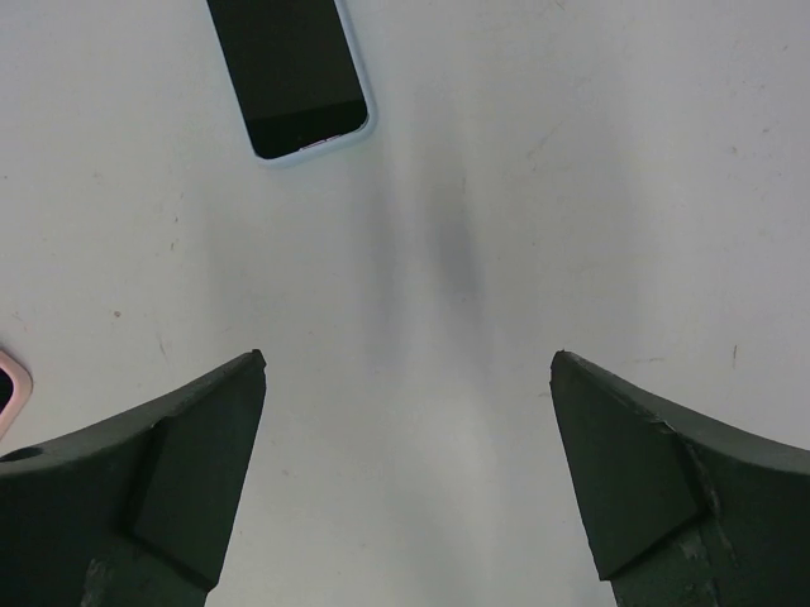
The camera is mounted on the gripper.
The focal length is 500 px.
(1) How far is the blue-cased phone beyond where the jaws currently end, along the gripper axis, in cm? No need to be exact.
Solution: 20
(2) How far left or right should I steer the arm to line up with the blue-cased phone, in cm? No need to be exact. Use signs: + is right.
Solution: -7
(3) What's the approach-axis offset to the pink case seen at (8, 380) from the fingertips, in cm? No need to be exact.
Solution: 8
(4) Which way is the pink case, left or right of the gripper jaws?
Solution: left
